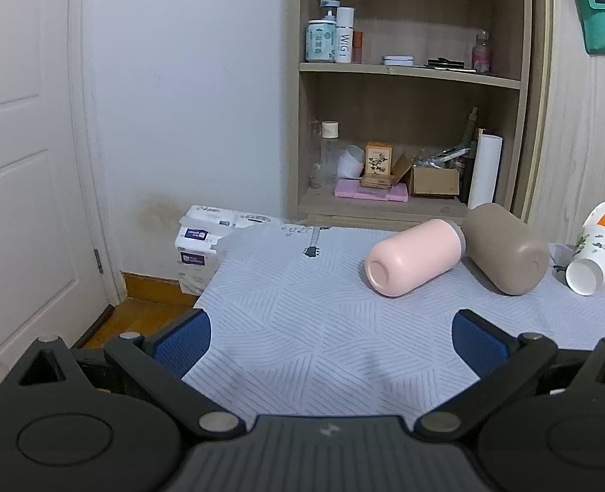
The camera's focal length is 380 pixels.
the taupe cup at (508, 249) distance from lens: 35 centimetres
closer to camera (the white leaf-print paper cup at (592, 260) vs the spot at (140, 77)): The white leaf-print paper cup at (592, 260)
depth to the pink cup at (414, 256): 37 centimetres
Euclidean the white leaf-print paper cup at (592, 260)–the pink cup at (414, 256): 22 centimetres
the pale striped cloth at (323, 332) depth from viewpoint: 33 centimetres
more distant: the spot at (507, 14) or the spot at (83, 124): The spot at (83, 124)
the spot at (575, 188) distance to camera: 62 centimetres
Euclidean the pale striped cloth at (323, 332)–the spot at (575, 188): 64 centimetres
